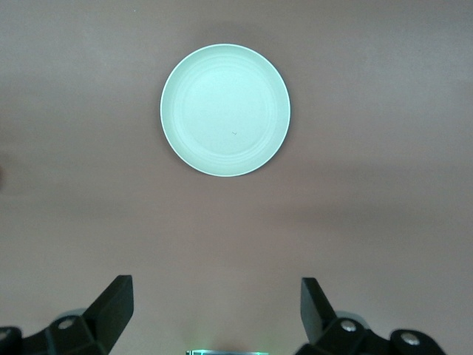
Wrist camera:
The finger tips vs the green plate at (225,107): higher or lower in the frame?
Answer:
Lower
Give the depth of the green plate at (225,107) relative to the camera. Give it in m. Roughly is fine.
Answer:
Approximately 0.51 metres
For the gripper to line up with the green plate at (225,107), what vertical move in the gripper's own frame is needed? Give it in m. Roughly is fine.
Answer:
Up 0.15 metres
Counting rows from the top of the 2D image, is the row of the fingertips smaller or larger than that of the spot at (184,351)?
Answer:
Smaller
